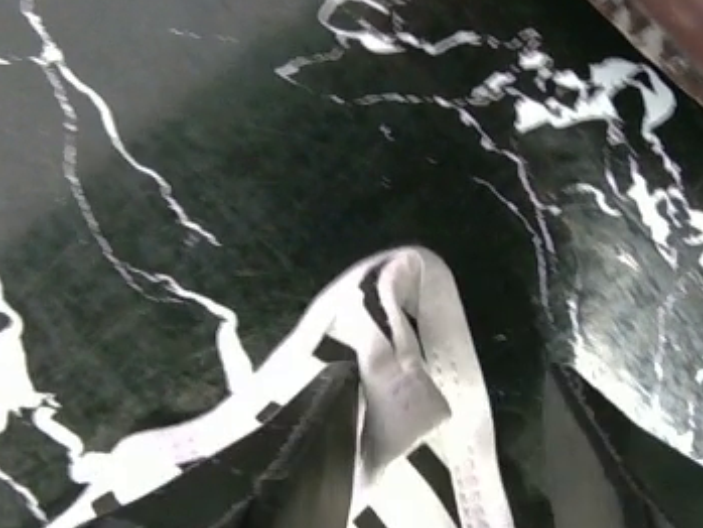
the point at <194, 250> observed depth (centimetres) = 16.5
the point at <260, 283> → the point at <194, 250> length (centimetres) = 1.5
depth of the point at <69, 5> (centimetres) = 16.2
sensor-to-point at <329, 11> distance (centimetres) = 15.7
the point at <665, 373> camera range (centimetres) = 15.6
